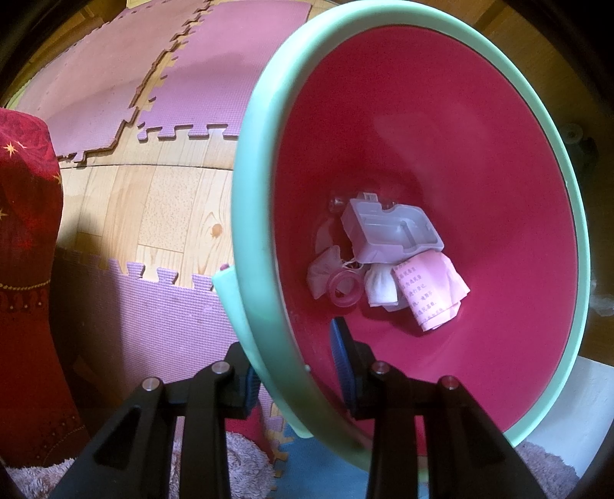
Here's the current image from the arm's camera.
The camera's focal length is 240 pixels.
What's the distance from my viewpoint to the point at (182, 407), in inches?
2.4 inches.
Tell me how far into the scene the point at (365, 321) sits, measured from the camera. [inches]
10.9 inches.
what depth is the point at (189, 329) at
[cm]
29.7 centimeters.
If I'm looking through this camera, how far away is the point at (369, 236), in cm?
23.3 centimeters.
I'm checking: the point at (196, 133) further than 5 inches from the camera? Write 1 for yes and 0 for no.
1
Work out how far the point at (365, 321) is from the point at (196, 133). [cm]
35.7 centimeters.
